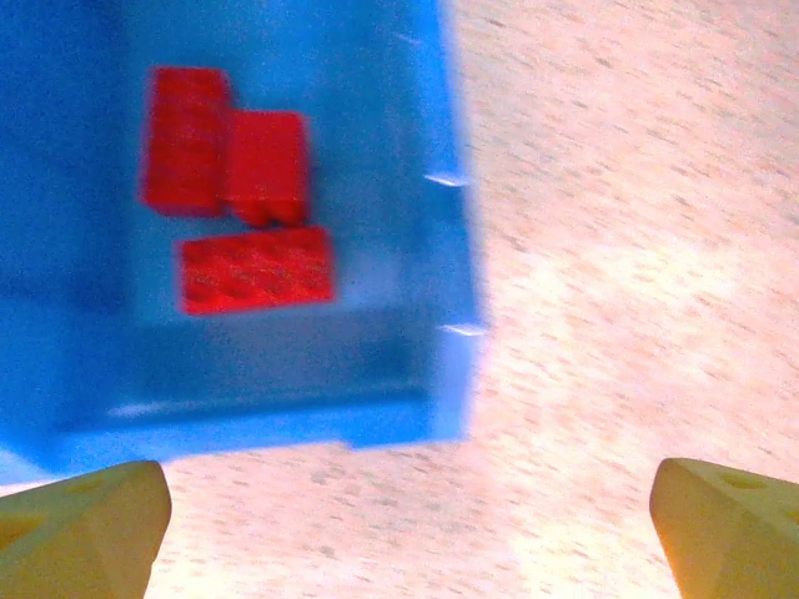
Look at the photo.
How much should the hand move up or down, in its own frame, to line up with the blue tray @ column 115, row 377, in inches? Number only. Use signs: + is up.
-1.8
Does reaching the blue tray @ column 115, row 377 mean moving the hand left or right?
left
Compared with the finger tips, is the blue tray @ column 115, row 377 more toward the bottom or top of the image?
top
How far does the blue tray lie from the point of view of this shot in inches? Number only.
8.1
